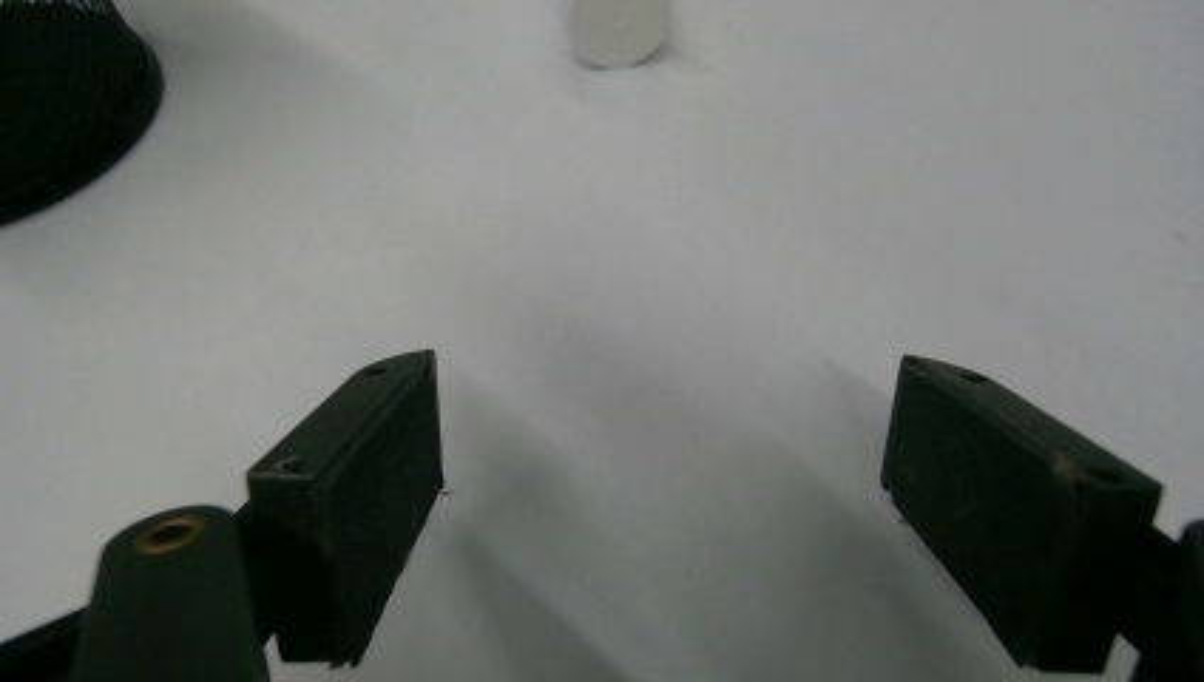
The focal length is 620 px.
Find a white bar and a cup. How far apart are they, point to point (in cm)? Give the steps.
White bar: at (617, 32), depth ≈ 15.9 cm
Cup: at (63, 117), depth ≈ 14.5 cm
Difference across the image ≈ 13.4 cm
Depth difference = 15.9 - 14.5 = 1.4 cm
Total distance = sqrt(difference across the image^2 + depth difference^2) = sqrt(13.4^2 + 1.4^2) = 13.5 cm
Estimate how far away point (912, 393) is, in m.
0.085
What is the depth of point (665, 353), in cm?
12.6
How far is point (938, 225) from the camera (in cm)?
14.1
